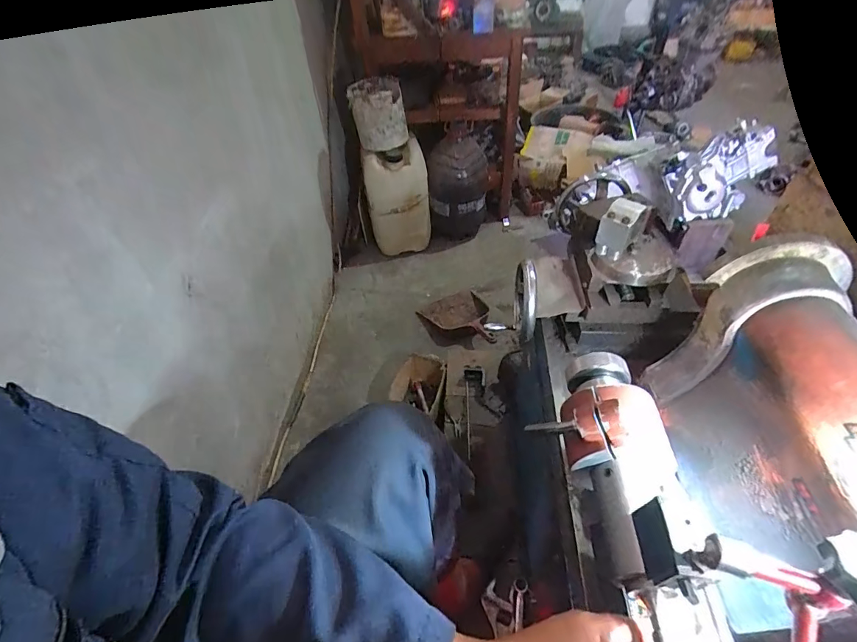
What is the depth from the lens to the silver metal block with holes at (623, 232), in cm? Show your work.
Edges: (632, 199), (611, 258)
Physical size across the line of sight ~ 8.8 cm
Apparent size = sqrt((632 - 611)**2 + (258 - 199)**2) = 63 px
Focal length ~ 420 px
Depth = focal length * physical size / apparent size = 420 * 8.8 / 63 = 58.7 cm
